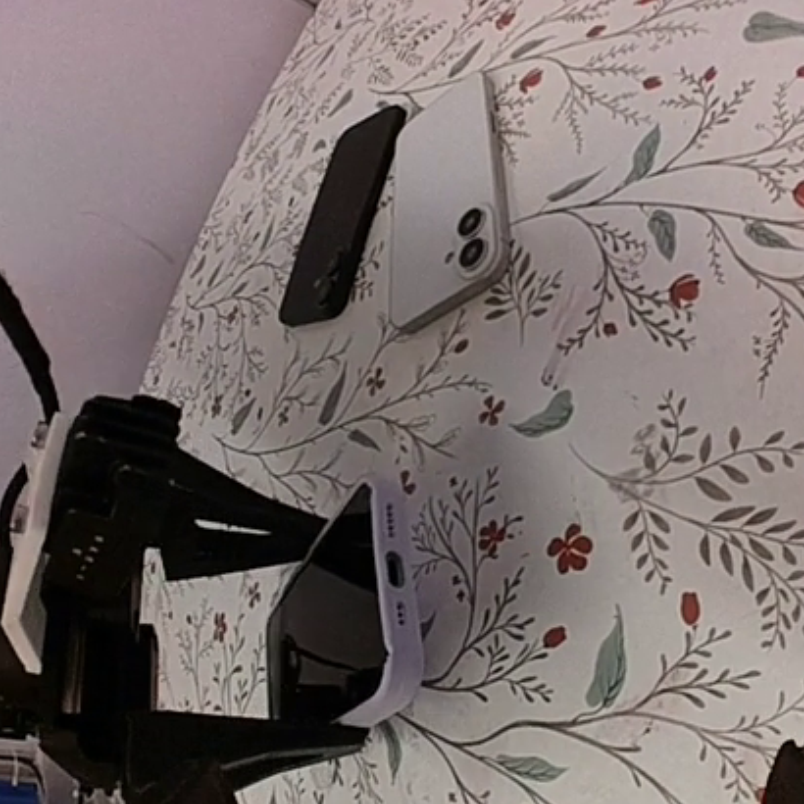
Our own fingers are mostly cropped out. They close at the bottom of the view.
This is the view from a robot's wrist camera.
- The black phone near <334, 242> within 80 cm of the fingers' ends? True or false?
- true
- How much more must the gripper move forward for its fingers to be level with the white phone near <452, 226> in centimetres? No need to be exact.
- 25 cm
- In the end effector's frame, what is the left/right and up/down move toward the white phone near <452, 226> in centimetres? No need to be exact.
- left by 2 cm, then up by 6 cm
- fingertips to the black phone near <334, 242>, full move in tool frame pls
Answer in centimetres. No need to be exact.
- left by 9 cm, then up by 4 cm, then forward by 33 cm
